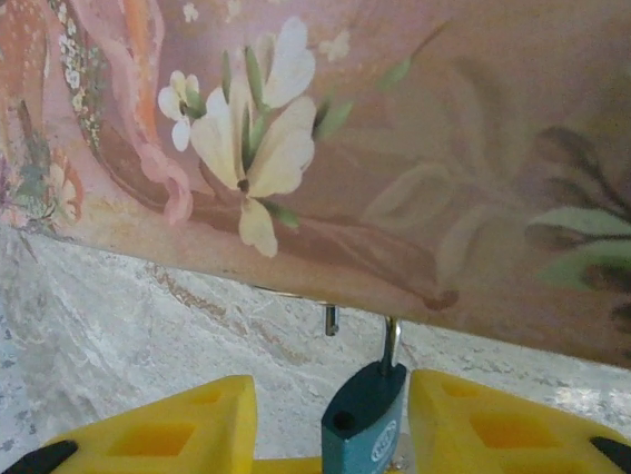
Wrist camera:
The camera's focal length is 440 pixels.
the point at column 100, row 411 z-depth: 34.4cm
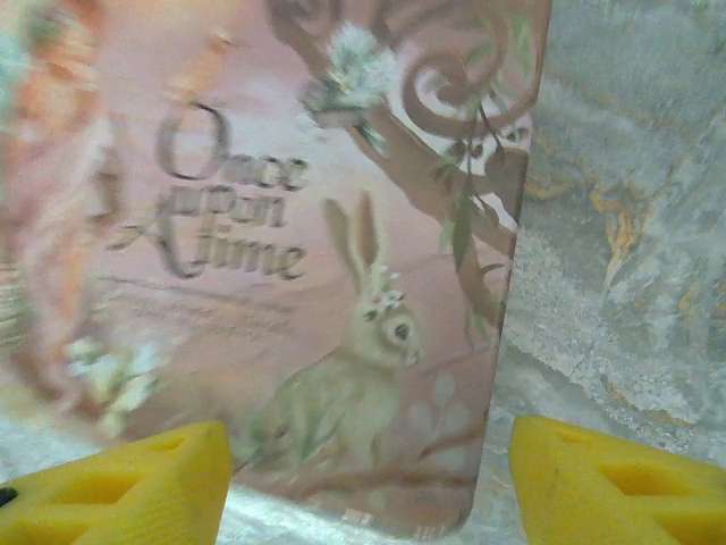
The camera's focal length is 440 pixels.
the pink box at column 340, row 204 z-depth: 13.8cm
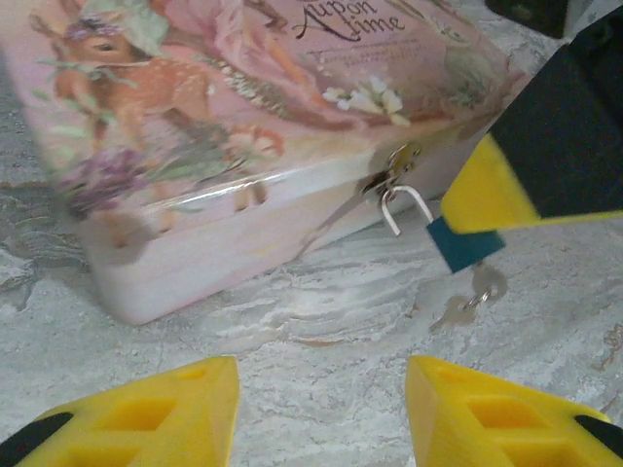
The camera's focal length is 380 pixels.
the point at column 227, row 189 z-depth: 11.4cm
